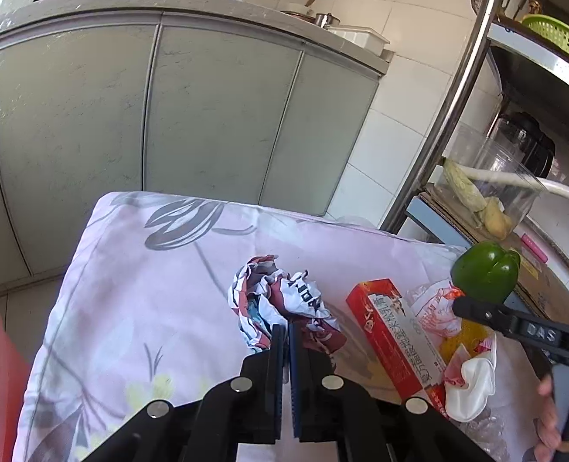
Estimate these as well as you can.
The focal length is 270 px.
Query: Tell me how far into the scene pixel (330, 139) sits, measured from the camera. Give it in inches. Digits only.
Result: 36.5
Query: Pixel (381, 329): more than 10 inches from the lens or not?
Result: No.
Query: I want to know how far pixel (156, 75) is from pixel (381, 329). Give it in inches. Digits only.
Result: 25.0
Query: distance camera pixel (90, 409)
Give it in inches. Digits only.
Result: 3.8
